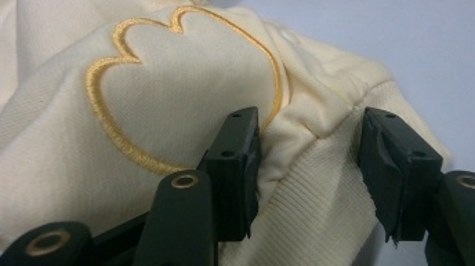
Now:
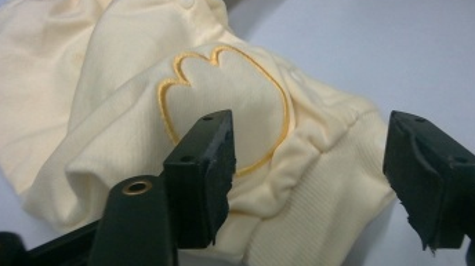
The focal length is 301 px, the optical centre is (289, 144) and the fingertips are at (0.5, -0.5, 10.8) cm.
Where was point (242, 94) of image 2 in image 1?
[219, 66]
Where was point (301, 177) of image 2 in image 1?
[291, 167]
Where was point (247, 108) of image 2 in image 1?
[227, 84]
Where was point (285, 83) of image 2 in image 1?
[275, 46]
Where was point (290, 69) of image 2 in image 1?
[280, 27]
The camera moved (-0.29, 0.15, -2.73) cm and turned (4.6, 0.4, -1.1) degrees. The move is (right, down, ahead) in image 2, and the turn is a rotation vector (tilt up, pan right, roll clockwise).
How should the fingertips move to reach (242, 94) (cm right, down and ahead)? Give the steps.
In image 1: (219, 66)
Lens distortion: small
With the camera's turn undone = (219, 66) rotated by (-4.6, -0.4, 1.1) degrees = (219, 90)
Parallax in x = 219 - 242 = -23 px
Pixels from centre = 219 - 289 = -70 px
Depth = (focal length · move right - pixels from centre · move ahead) / parallax = (301 · (-0.29) - (-70) · (-2.73)) / (-23) = (-87.29 - 191.1) / (-23) = -278.39 / (-23) = 12.1 cm
Right of the camera = (x - centre x) · depth / focal length = (242 - 289) · 12.1 / 301 = -1.9 cm
Down from the camera = (y - centre y) · depth / focal length = (94 - 144) · 12.1 / 301 = -2.0 cm
Offset = (right, down, depth) - fingertips = (-1.9, -2.0, 12.1) - (0.5, -0.5, 10.8) = (-2.4, -1.5, 1.3) cm
Would the fingertips close on that exact spot? no
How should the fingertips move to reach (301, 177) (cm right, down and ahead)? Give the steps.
In image 1: (291, 167)
Lens distortion: small
With the camera's turn undone = (291, 167) rotated by (-4.6, -0.4, 1.1) degrees = (288, 192)
Parallax in y = 192 - 177 = 15 px
Pixels from centre = 192 - 144 = 48 px
Depth = (focal length · move down - pixels from centre · move ahead) / parallax = (301 · 0.15 - 48 · (-2.73)) / 15 = (45.15 - (-131.04)) / 15 = 176.19 / 15 = 11.7 cm
Right of the camera = (x - centre x) · depth / focal length = (301 - 289) · 11.7 / 301 = 0.5 cm
Down from the camera = (y - centre y) · depth / focal length = (177 - 144) · 11.7 / 301 = 1.3 cm
Offset = (right, down, depth) - fingertips = (0.5, 1.3, 11.7) - (0.5, -0.5, 10.8) = (0.0, 1.8, 0.9) cm
Would the fingertips close on that exact spot? no
